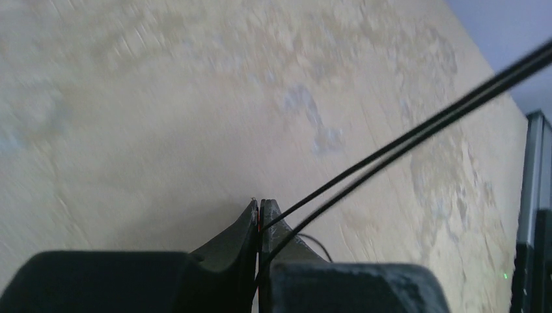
Tell me if the surface at [183, 56] is beyond 0.26 m from the camera. True or false? False
Identify the one closer to the camera: the surface at [41, 230] or the surface at [298, 198]. The surface at [41, 230]
how far away is the surface at [339, 256] from the surface at [219, 130]
Roughly is fine. 0.11 m
